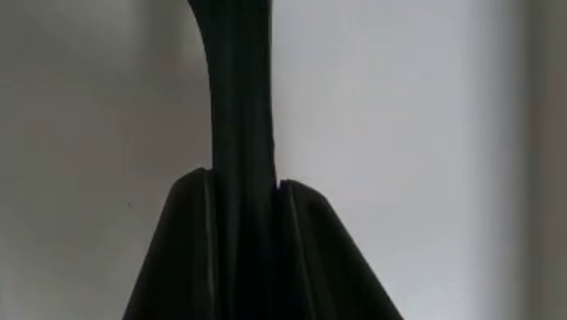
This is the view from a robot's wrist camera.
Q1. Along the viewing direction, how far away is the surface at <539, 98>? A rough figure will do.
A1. about 21 cm

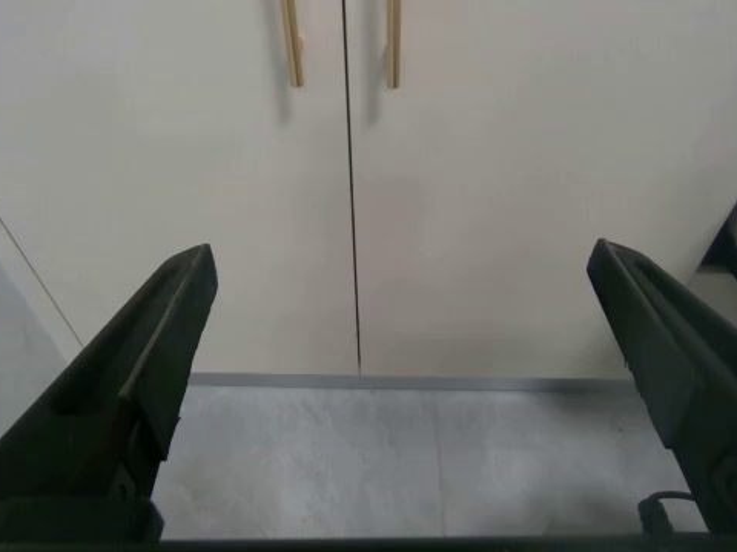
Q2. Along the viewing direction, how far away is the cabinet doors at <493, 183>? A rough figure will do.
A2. about 47 cm

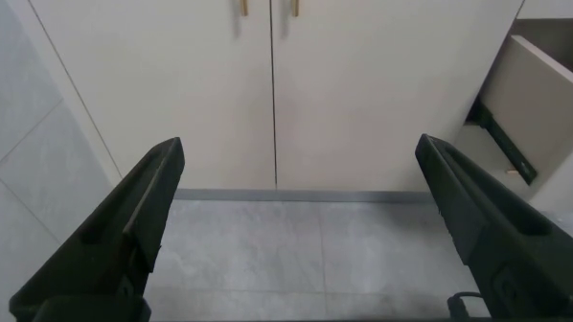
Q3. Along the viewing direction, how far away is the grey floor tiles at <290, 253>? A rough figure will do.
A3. about 77 cm

